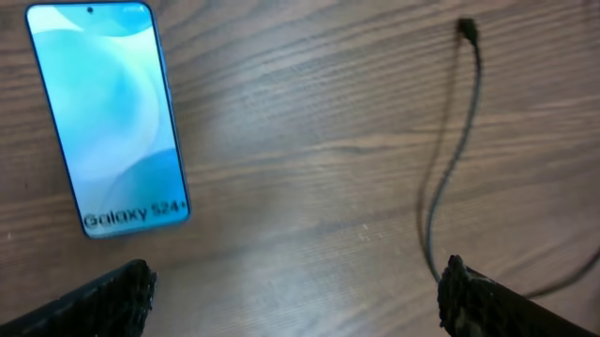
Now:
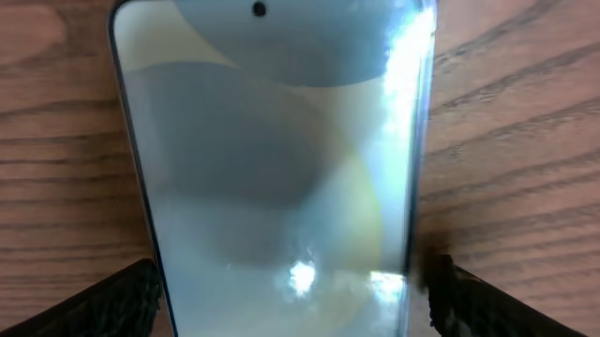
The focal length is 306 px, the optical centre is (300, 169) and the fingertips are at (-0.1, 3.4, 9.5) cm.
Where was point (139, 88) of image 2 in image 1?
[41, 42]
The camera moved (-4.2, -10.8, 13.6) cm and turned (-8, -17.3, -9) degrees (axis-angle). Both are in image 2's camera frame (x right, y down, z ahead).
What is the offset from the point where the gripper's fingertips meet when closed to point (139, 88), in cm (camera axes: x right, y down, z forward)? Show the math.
Match in image 1: (41, 42)
Lens distortion: small
Corrected for the turn = (41, 42) rotated by (8, 17.3, 9) degrees = (181, -13)
Disparity in y = -13 − 88 = -101 px
Pixels from centre = -13 − 169 = -182 px
Depth = (focal length × move down − pixels from centre × move ahead) / disparity = (306 × (-10.8) − (-182) × 13.6) / (-101) = (-3304.8 − (-2475.2)) / (-101) = -829.6 / (-101) = 8.2 cm
Right of the camera = (x − centre x) × depth / focal length = (139 − 300) × 8.2 / 306 = -4.3 cm
Down from the camera = (y − centre y) × depth / focal length = (88 − 169) × 8.2 / 306 = -2.2 cm
From the fingertips = (right, down, depth) − fingertips = (-4.3, -2.2, 8.2) − (-0.1, 3.4, 9.5) = (-4.2, -5.6, -1.3) cm
Between the fingers? no
